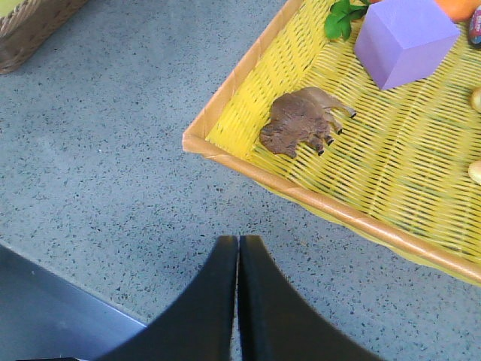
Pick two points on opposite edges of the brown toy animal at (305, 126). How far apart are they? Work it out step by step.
True size ≈ 6.0 cm
Edges: (272, 105), (331, 142)
Size in the image = √((331 − 272)² + (142 − 105)²) = 70 px
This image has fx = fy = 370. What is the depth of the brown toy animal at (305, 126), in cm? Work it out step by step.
Depth = focal length × true size ÷ size in the image = 370 × 6.0 ÷ 70 = 31.7 cm
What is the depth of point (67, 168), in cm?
32.7
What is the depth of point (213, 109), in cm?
27.0
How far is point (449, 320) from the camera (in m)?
0.267
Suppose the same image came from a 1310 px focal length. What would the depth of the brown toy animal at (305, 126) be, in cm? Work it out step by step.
Depth = focal length × true size ÷ size in the image = 1310 × 6.0 ÷ 70 = 112.3 cm
